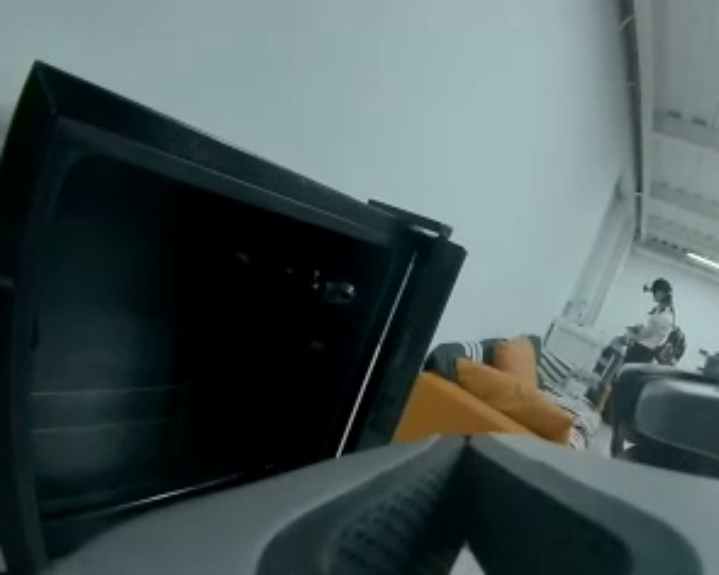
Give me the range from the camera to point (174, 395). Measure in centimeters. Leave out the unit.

63

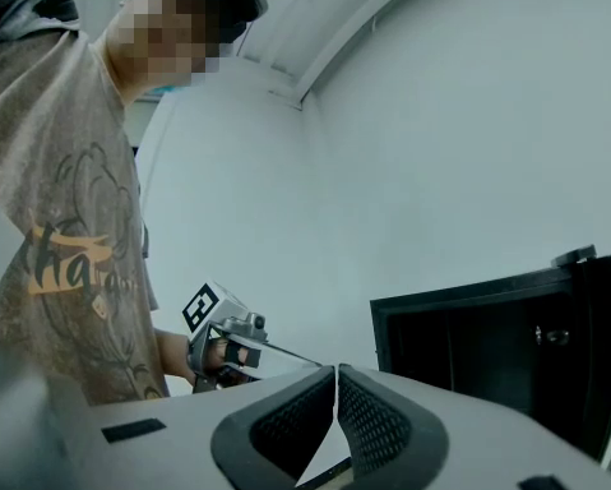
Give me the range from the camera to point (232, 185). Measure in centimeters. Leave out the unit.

98

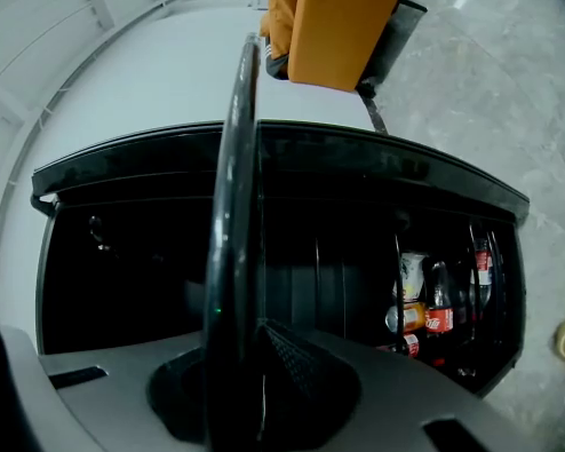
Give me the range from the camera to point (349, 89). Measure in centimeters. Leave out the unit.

84

